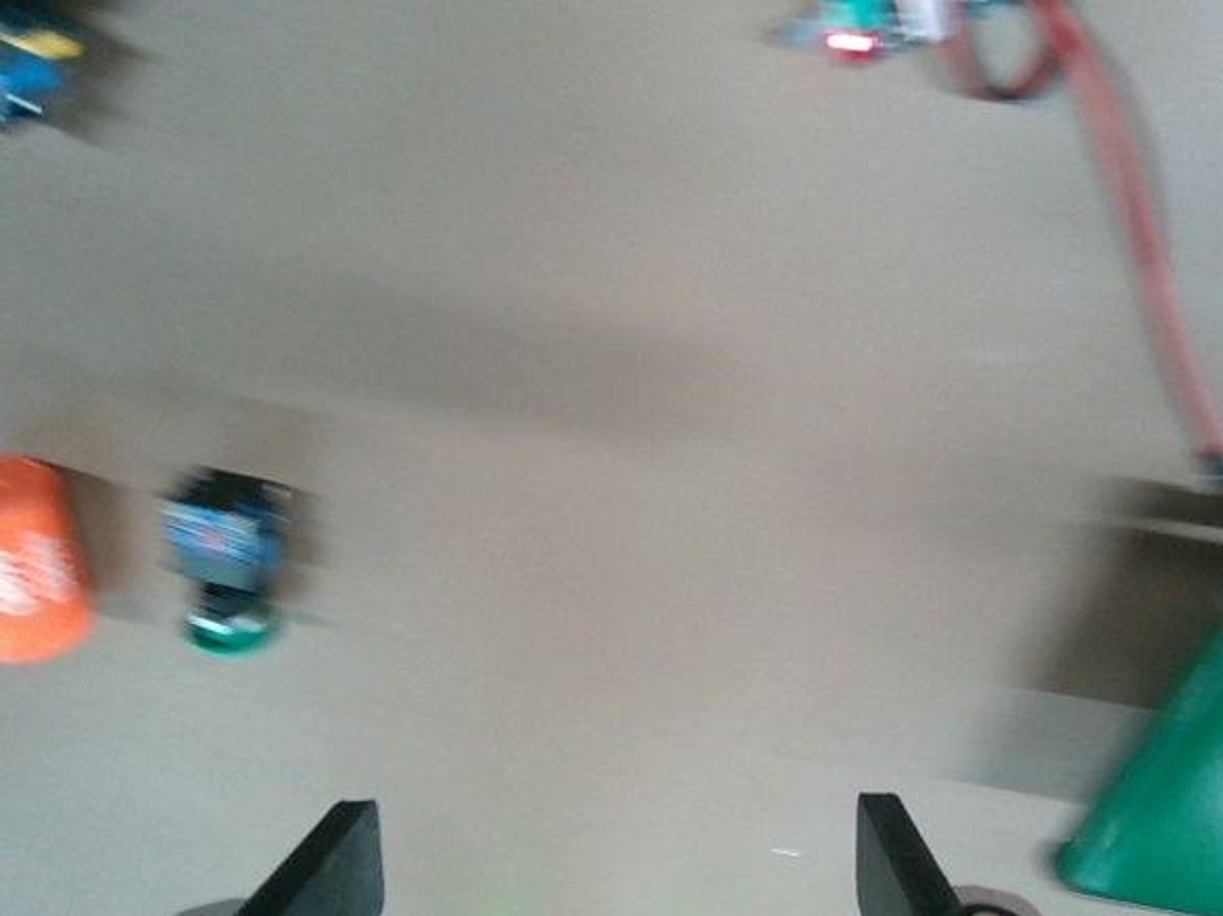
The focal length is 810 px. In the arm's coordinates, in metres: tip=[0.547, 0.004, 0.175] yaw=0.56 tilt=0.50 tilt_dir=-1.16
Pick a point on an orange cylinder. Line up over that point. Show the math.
Orange cylinder: at (44, 585)
Where the gripper would land: (683, 410)
Offset right in the image ≈ -0.276 m
Offset up in the image ≈ -0.073 m
Image right, in the arm's axes = (cos(yaw), sin(yaw)) = (cos(0.56), sin(0.56)) = (0.847, 0.531)
Image up, in the arm's axes = (-sin(yaw), cos(yaw)) = (-0.531, 0.847)
Move = offset right × image right + offset up × image up = -0.276 × (0.847, 0.531) + (-0.073) × (-0.531, 0.847) = (-0.195, -0.208) m
Target = tip + move = (0.547, 0.004) + (-0.195, -0.208) = (0.352, -0.204) m
Distance to move = √((-0.195)² + (-0.208)²) = 0.285 m
Lined up already (within 0.02 m)? 0.285 ≥ 0.02, so no
